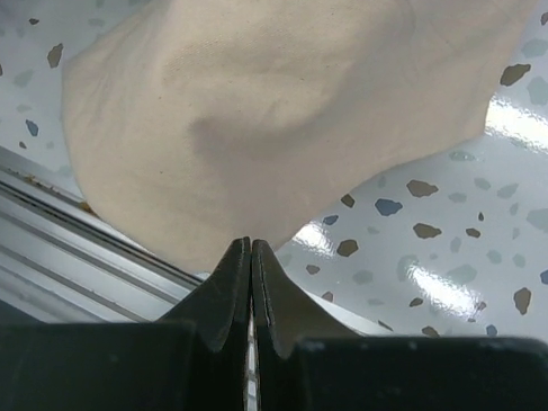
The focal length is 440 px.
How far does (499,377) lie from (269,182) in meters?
0.161

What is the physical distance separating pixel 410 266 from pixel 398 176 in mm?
66

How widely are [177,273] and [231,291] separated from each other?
278 millimetres

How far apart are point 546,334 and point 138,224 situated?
0.298 metres

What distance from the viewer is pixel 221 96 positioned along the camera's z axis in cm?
16.4

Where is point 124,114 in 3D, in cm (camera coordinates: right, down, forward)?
(-5.9, -3.6, 17.1)

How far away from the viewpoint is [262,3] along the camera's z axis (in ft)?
0.523

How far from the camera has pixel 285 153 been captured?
0.193 m

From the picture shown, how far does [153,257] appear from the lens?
36.3 cm

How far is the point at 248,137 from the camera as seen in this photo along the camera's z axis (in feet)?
0.574

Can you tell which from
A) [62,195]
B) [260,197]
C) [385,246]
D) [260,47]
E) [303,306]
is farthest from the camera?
[62,195]

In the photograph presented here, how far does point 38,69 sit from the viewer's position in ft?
1.150

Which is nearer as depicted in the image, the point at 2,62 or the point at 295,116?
the point at 295,116

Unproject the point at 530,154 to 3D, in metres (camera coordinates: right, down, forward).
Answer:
(0.173, -0.034, 0.304)

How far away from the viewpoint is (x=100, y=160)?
179mm

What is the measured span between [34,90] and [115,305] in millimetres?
191

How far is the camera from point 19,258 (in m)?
0.376

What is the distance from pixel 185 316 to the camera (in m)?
0.083

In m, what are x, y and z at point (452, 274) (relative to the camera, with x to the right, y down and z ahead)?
(0.128, 0.049, 0.323)

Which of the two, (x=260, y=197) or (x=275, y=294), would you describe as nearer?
(x=275, y=294)

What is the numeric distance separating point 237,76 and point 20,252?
0.308m

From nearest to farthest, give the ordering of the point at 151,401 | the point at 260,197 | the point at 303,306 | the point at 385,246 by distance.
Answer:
1. the point at 151,401
2. the point at 303,306
3. the point at 260,197
4. the point at 385,246

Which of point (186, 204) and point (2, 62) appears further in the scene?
point (2, 62)
